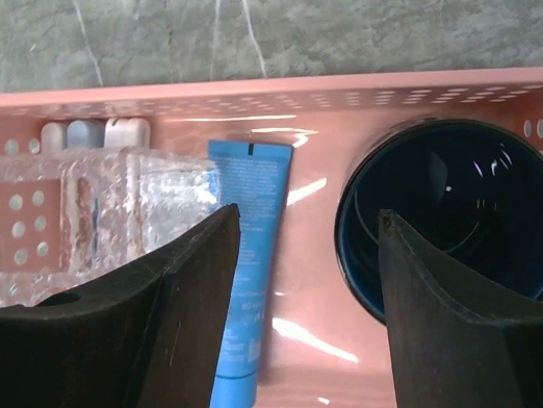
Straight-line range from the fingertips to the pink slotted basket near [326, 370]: 16.0cm.
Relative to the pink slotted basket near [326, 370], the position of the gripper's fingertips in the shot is higher.
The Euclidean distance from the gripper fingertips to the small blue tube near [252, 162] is 10.9cm.
